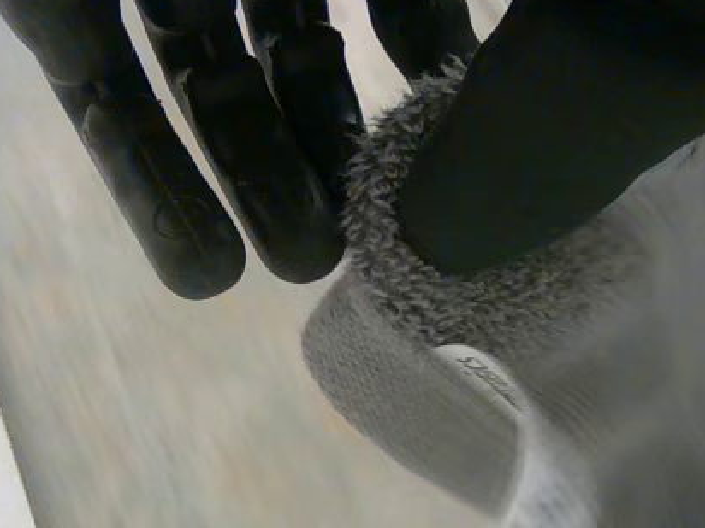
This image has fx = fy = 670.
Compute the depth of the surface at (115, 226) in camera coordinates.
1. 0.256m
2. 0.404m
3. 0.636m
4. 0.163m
3
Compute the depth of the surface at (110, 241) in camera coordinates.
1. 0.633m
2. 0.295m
1
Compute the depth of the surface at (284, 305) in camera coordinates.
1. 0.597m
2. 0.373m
1
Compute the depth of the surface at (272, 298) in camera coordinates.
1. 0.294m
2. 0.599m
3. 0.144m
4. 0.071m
2
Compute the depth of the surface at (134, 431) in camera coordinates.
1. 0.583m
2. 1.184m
1
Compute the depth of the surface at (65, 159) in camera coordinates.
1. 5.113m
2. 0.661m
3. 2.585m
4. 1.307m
2
